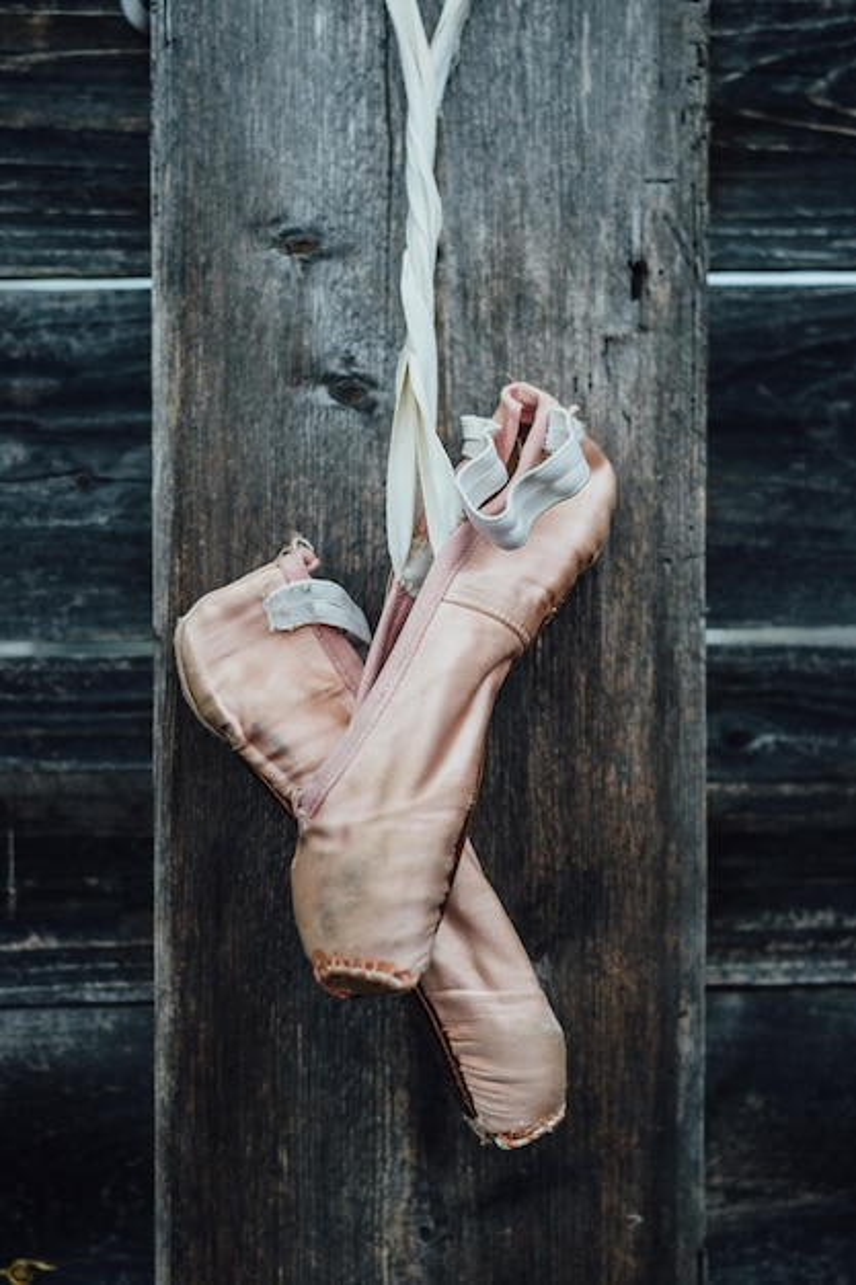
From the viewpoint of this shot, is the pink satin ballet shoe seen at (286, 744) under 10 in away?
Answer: No
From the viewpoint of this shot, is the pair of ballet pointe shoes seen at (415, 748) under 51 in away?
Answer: Yes
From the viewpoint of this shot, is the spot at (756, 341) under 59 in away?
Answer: Yes
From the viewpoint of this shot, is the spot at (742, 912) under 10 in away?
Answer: No
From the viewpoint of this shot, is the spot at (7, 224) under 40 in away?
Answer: Yes
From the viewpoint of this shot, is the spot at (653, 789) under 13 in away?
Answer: No
